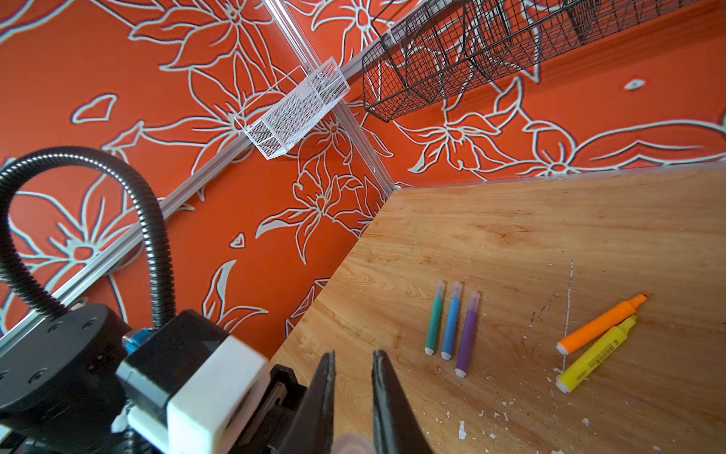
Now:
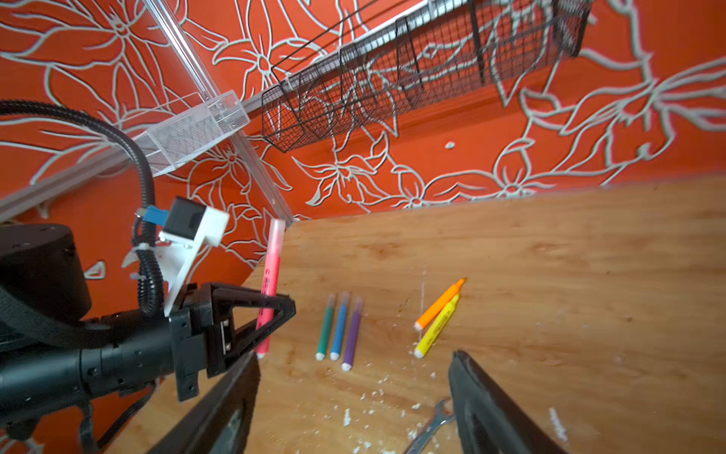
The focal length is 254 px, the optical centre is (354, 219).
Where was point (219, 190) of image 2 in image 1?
[324, 163]
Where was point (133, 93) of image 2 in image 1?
[249, 79]
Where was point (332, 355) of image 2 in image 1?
[443, 354]
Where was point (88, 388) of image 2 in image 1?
hidden
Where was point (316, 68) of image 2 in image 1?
[426, 9]
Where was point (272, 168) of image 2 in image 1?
[373, 135]
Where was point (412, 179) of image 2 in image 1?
[555, 139]
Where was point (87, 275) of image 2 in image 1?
[233, 246]
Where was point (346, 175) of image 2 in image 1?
[458, 138]
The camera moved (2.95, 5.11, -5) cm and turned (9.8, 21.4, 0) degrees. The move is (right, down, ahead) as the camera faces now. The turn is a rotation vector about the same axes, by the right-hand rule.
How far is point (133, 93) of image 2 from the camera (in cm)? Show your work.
Same point in image 1: (249, 79)
Lens distortion: small, but non-square pixels can throw off triangulation
Estimated depth: about 61.8 cm
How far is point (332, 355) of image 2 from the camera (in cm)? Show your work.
Same point in image 1: (443, 354)
Lens distortion: small, but non-square pixels can throw off triangulation
Estimated depth: about 43.9 cm
